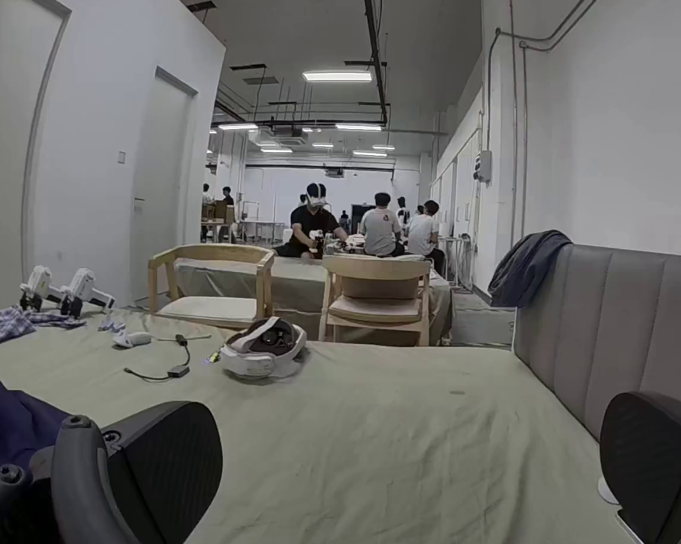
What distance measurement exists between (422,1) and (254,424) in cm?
678.5

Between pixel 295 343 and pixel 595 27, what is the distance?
3500 mm

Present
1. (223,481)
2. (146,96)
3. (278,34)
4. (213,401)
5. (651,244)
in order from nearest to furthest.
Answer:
1. (223,481)
2. (213,401)
3. (651,244)
4. (146,96)
5. (278,34)

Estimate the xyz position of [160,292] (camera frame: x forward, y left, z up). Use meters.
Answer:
(3.511, 2.032, -0.262)

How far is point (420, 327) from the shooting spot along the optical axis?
65.44 inches

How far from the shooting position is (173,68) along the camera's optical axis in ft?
9.56

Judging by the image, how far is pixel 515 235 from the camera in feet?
11.25

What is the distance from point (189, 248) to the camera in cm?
171.2

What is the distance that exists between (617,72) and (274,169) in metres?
6.87

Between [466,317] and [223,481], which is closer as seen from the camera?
[223,481]

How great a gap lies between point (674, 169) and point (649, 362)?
6.441 feet

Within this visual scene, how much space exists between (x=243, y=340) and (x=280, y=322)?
0.598ft

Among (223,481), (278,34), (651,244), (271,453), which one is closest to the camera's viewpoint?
(223,481)

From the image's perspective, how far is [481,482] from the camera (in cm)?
44.2

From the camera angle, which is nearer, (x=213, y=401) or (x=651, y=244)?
(x=213, y=401)

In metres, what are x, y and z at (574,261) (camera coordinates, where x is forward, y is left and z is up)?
(0.633, -0.519, 0.013)

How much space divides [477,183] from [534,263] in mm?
4073

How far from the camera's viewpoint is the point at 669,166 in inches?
52.36

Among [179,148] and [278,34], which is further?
[278,34]

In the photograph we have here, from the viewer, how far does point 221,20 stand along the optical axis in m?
5.76

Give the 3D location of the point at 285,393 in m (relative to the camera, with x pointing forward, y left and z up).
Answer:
(0.760, 0.134, -0.283)

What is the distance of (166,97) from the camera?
303.5 centimetres

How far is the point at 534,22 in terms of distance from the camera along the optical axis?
9.606 feet
